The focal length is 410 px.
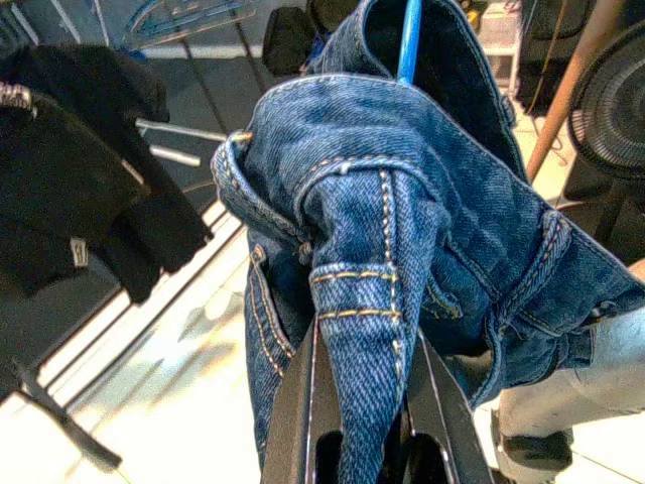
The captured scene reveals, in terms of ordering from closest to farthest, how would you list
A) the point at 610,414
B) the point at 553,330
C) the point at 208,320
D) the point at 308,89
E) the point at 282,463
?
the point at 282,463, the point at 308,89, the point at 553,330, the point at 610,414, the point at 208,320

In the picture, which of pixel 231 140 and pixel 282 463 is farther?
pixel 231 140

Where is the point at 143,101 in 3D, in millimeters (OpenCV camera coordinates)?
(-353, -273, 789)

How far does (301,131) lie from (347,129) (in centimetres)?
1.2

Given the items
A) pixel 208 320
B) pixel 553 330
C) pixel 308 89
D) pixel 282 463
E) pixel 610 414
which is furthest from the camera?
pixel 208 320

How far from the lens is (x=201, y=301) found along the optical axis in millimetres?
1241

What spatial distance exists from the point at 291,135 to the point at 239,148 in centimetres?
1.7

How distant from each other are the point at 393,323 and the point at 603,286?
0.312 ft

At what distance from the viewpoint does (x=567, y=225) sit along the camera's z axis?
0.122 metres

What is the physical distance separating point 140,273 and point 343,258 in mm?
1011

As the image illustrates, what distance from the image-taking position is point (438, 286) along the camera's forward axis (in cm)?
11.3

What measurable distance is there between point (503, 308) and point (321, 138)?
0.078m

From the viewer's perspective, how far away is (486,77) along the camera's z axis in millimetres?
132

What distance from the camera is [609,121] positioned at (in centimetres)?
81.9

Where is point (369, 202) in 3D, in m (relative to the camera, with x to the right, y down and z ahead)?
(0.008, -0.007, 0.075)

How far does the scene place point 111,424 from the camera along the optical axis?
40.63 inches

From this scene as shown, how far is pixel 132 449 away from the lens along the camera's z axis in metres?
0.972

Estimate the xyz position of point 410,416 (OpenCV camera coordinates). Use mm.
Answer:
(14, 28, 66)

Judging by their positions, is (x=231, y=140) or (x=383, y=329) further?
(x=231, y=140)

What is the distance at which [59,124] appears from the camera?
701 mm

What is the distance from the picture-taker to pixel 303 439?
2.46 inches

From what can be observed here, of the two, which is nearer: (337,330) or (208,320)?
(337,330)

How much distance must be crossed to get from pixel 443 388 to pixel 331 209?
0.122 feet
